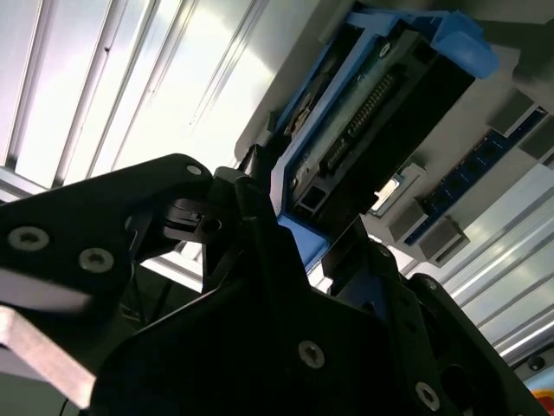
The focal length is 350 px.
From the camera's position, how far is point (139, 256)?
9.4 centimetres

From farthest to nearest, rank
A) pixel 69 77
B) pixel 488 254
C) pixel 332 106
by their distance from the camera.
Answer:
pixel 488 254 > pixel 69 77 > pixel 332 106

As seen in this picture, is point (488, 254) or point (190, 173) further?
point (488, 254)

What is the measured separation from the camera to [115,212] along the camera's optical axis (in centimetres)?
7.8

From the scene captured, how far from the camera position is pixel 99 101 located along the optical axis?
264 mm

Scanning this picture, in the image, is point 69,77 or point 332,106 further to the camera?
point 69,77

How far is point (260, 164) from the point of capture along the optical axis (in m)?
0.138

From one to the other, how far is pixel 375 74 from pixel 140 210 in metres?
0.083

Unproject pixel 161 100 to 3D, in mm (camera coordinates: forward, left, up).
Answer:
(262, 87, 81)

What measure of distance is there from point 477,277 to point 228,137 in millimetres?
278

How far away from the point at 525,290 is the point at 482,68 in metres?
0.349

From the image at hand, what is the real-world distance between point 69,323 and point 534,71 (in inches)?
5.72

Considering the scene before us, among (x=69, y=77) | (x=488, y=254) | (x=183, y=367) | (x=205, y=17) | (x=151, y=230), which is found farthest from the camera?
(x=488, y=254)

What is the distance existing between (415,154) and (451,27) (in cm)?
19.0

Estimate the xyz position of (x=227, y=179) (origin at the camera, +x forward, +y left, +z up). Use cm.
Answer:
(11.9, 1.7, 0.9)

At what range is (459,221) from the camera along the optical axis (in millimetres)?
298

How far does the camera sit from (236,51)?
0.792 feet

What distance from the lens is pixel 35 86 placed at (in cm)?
25.9

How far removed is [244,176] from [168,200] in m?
0.035

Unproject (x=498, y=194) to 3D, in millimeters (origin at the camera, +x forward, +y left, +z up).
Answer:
(286, -187, 10)

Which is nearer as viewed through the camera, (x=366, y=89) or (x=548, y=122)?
(x=366, y=89)

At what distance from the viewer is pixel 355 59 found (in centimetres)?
13.1

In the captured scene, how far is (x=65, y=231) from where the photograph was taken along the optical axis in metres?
0.068
